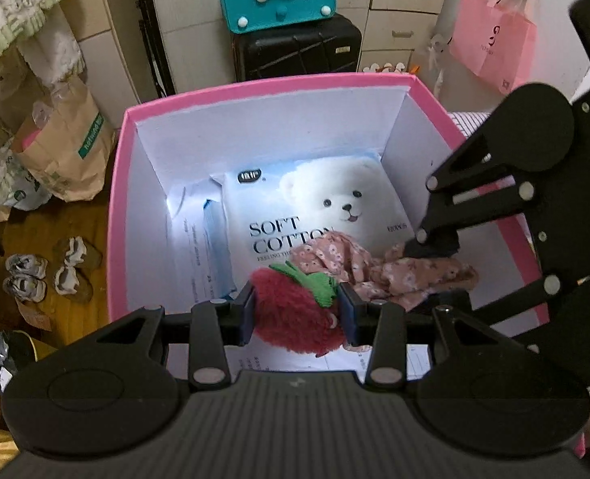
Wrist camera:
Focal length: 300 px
the spot at pixel [280, 328]/the spot at pixel [533, 328] farther from lens: the spot at pixel [280, 328]
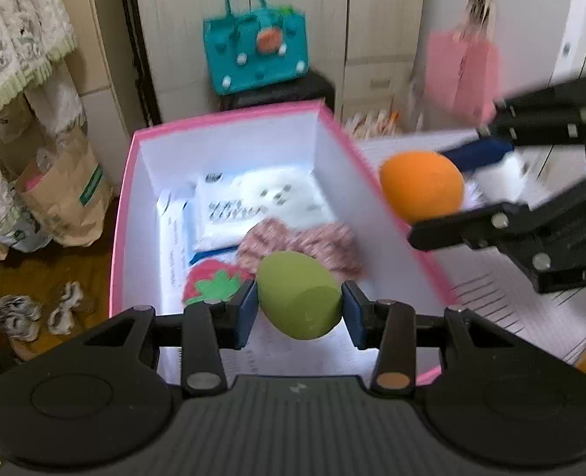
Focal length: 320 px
the spot at pixel [502, 16]/the spot at pixel [551, 244] farther from lens: the spot at pixel [502, 16]
